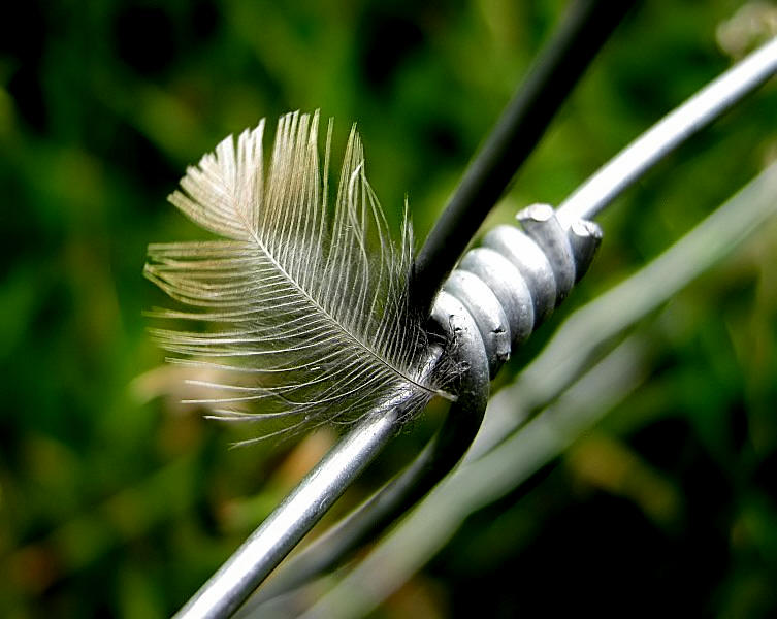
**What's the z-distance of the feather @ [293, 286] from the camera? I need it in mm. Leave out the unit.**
117

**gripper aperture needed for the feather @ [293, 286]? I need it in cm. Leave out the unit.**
2.3

